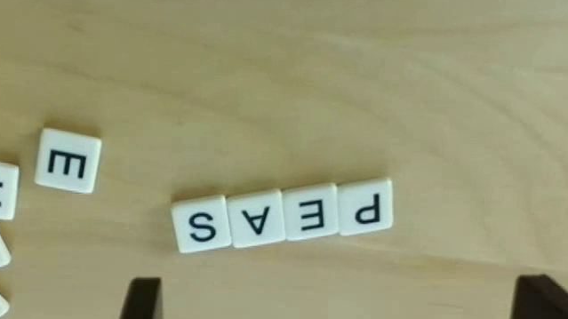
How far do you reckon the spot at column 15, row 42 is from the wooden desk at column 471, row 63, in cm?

Best guess: 14.1 cm.

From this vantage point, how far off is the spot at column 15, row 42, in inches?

It's about 7.4 in away.

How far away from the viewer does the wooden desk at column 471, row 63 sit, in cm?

21.9 cm, roughly.

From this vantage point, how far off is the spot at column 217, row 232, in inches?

Around 8.7 in.

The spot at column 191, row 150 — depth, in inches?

Around 8.4 in.

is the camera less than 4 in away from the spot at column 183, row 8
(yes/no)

no

